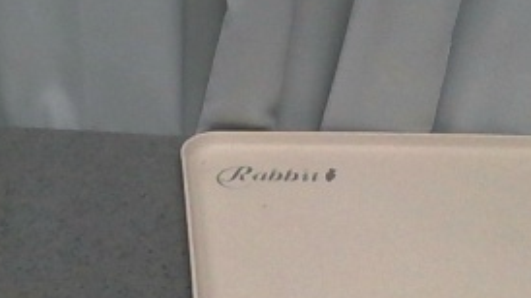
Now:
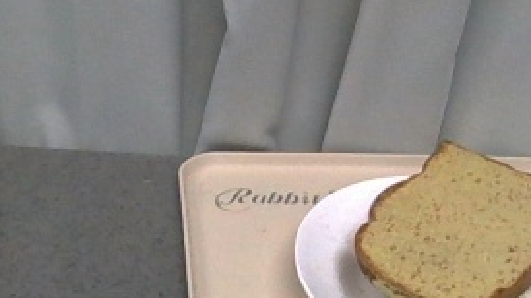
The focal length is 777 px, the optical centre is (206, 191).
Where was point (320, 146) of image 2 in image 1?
[319, 125]
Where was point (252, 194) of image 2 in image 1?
[253, 172]
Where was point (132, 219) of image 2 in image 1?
[135, 196]
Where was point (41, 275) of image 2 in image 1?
[47, 249]
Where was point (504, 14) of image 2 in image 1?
out of view
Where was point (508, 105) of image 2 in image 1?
[504, 84]
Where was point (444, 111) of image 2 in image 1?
[441, 90]
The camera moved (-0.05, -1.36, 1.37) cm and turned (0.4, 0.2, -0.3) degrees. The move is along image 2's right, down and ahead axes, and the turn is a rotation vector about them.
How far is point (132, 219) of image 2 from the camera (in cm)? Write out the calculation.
In image 1: (135, 196)
Lens distortion: small
Corrected for the turn = (135, 196) rotated by (-0.4, -0.2, 0.3) degrees = (132, 201)
Shift in y = 201 - 219 = -18 px
Pixels from centre = 201 - 191 = 10 px
Depth = (focal length × move down - pixels from centre × move ahead) / shift = (777 × (-1.36) - 10 × 1.37) / (-18) = (-1056.72 - 13.7) / (-18) = -1070.42 / (-18) = 59.5 cm
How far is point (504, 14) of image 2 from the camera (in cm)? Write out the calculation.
In image 1: out of view, so can't triangulate
Estimated depth ≈ 60.9 cm
